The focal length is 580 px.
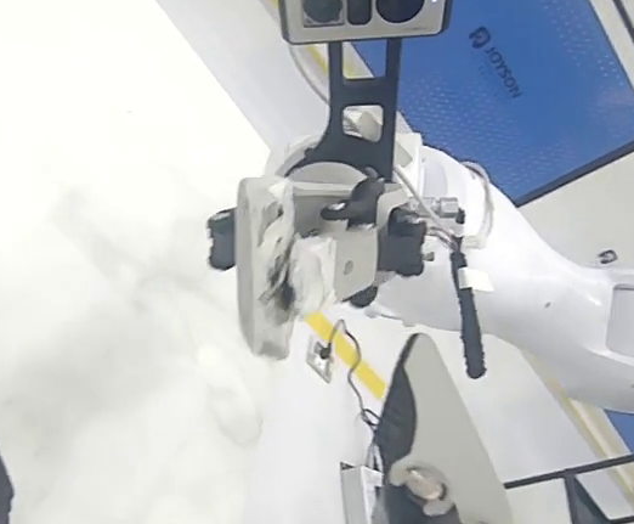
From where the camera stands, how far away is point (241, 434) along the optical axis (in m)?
0.43

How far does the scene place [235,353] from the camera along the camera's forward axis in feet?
1.51

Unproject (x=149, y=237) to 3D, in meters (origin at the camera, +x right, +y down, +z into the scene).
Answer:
(-0.125, -0.019, 0.432)

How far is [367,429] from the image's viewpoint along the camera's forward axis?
1920mm

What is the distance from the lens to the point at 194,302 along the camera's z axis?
444 mm

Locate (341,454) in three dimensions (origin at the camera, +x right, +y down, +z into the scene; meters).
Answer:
(0.079, 0.572, 1.728)

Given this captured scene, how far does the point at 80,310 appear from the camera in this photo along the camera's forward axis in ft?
1.12

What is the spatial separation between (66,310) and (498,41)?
120.67 inches

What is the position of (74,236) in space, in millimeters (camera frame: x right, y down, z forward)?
(-157, -18, 366)

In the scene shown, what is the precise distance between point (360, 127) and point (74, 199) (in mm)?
197

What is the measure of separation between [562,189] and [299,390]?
102.70 inches

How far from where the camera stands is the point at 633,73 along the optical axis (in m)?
3.08

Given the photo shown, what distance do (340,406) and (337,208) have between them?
1661mm

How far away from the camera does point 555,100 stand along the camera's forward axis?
316.5 cm

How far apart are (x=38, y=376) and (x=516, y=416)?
3428 mm

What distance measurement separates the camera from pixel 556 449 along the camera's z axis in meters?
3.66

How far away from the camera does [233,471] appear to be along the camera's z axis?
40.1 cm

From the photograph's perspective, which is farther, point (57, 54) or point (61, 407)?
point (57, 54)

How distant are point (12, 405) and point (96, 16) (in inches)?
14.52
